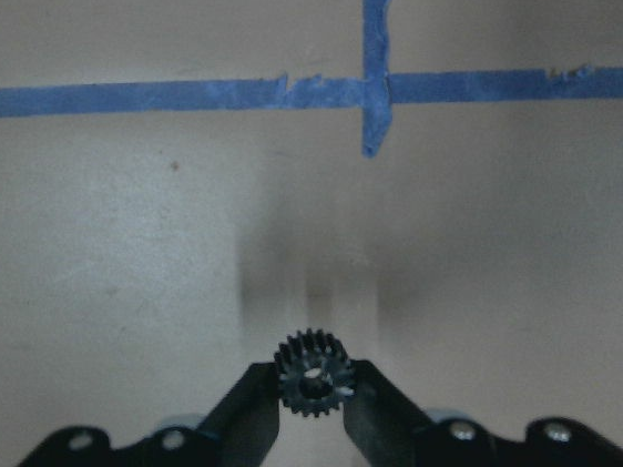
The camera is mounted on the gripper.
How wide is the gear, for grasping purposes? around 0.8 in
